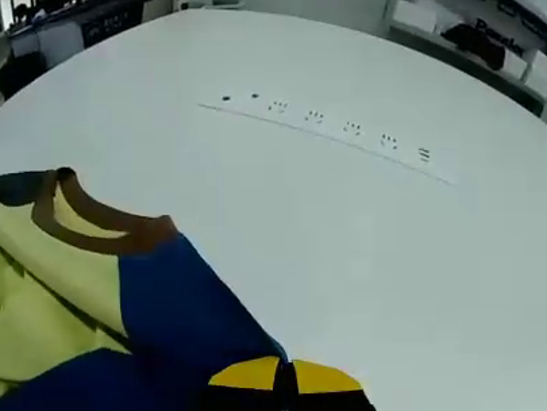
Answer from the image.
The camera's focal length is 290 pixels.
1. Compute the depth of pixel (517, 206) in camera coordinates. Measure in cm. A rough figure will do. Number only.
25
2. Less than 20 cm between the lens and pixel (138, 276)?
Yes.
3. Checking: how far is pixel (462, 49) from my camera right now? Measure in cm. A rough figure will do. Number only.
129
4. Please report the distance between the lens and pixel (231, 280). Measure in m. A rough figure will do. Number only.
0.16
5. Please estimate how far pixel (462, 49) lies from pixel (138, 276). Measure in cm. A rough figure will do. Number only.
198
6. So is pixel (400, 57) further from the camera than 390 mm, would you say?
Yes.
